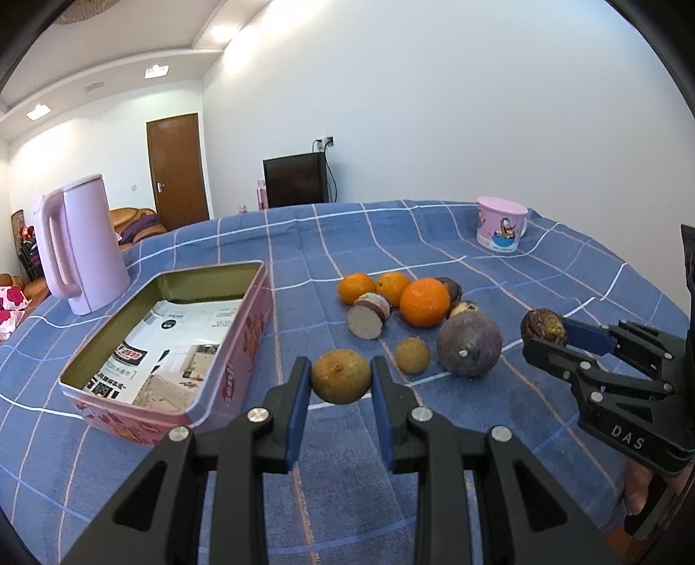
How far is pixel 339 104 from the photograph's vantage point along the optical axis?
139.5 cm

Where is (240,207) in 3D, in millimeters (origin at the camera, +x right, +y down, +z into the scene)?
(-1243, -1124, 3041)

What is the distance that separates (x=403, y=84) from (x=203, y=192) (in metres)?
3.798

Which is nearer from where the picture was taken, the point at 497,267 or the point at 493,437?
the point at 493,437

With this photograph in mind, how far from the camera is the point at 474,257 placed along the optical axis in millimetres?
379

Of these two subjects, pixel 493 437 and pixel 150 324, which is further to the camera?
pixel 150 324

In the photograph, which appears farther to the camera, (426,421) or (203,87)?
(203,87)

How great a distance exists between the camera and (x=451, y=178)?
1113 mm

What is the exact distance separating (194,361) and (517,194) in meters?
1.237

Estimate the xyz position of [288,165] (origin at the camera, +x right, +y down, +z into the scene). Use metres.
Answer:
(-0.380, -0.964, 1.758)

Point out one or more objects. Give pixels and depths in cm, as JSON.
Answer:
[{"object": "brown fruit", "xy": [341, 376], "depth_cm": 10.5}, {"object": "tin", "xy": [256, 304], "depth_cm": 22.9}]

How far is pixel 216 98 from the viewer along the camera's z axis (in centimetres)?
263.0

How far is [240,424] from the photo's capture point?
7.2 cm

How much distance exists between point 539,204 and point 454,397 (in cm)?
111.2

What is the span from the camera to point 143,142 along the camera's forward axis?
2670 mm

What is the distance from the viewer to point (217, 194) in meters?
3.536

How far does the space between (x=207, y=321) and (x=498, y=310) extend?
1.021ft

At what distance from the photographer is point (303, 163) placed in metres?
1.633
